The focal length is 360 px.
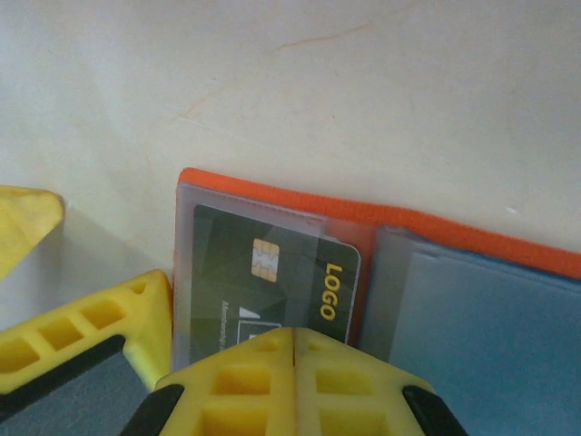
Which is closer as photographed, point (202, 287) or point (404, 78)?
point (404, 78)

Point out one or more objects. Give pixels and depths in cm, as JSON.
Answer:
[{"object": "black credit card", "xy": [272, 263], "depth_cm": 10.2}]

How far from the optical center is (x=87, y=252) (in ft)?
0.54

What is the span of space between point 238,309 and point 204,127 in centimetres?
5.9

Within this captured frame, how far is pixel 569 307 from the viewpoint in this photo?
0.232 feet

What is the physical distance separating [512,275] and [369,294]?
0.106 ft

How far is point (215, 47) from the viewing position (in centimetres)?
10.7

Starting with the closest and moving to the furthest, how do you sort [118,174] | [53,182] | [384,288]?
[384,288]
[118,174]
[53,182]

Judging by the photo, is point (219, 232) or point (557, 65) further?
point (219, 232)

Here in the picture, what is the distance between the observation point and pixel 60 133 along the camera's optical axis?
0.16 m

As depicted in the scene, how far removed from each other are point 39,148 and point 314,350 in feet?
0.54

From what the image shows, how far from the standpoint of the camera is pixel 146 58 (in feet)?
0.40

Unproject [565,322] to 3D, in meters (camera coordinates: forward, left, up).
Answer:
(0.071, -0.056, -0.021)

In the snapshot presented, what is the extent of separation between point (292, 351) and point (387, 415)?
0.082 feet

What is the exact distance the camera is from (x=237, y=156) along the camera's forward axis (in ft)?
0.36

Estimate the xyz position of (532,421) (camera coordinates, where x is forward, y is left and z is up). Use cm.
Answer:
(7.8, -5.4, -4.5)

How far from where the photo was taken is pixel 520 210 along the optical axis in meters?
0.07

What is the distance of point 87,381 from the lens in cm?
8.4
